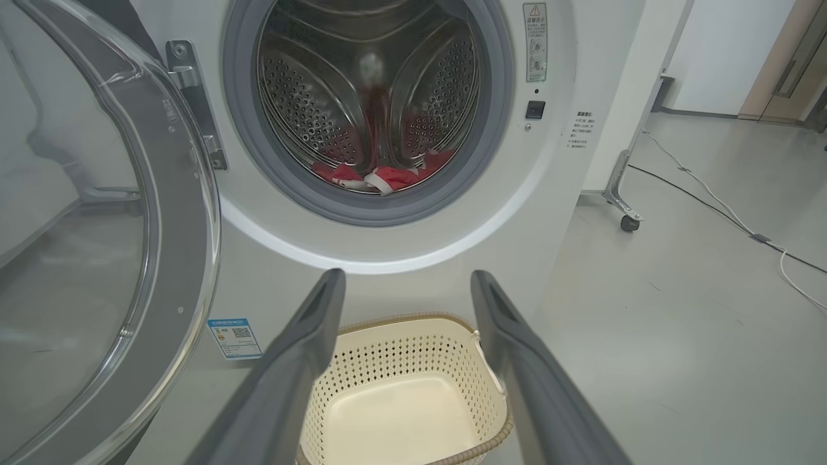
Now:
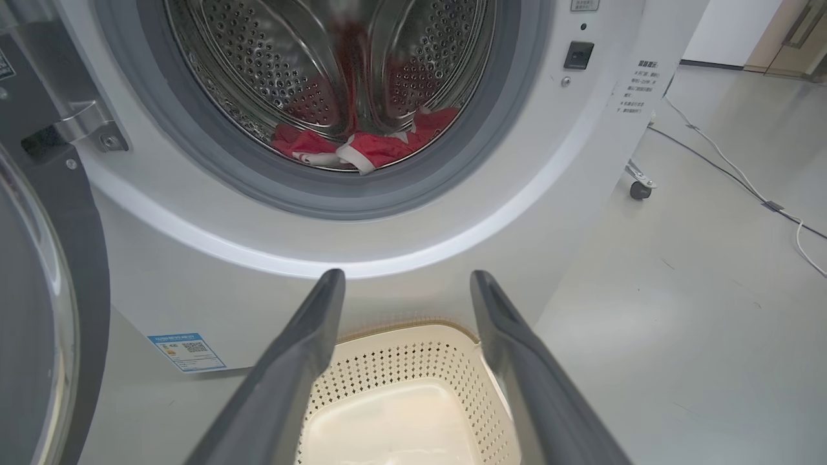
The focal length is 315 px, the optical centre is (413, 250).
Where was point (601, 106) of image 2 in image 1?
[555, 144]
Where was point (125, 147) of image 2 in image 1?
[225, 167]
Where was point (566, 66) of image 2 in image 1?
[527, 117]
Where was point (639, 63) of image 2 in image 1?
[578, 113]
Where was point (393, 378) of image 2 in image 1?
[402, 370]
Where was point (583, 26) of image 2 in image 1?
[536, 90]
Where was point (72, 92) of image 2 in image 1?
[200, 130]
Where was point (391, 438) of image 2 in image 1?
[400, 421]
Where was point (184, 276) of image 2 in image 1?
[247, 266]
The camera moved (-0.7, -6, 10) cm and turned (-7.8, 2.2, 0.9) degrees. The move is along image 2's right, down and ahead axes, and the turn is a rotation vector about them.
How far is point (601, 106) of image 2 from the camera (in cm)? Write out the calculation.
Match in image 1: (555, 144)
Lens distortion: small
Without the rotation = (555, 144) rotated by (7.8, -2.2, -0.9) degrees = (546, 94)
Shift in x = 546 - 601 = -55 px
Pixels from centre = 546 - 413 = 133 px
Depth = (focal length * move right - pixels from centre * move ahead) / shift = (315 * (-0.7) - 133 * 10) / (-55) = (-220.5 - 1330) / (-55) = -1550.5 / (-55) = 28.2 cm
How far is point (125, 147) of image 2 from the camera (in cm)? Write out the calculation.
Match in image 1: (225, 167)
Lens distortion: too large to triangulate
Estimated depth ~ 24.3 cm
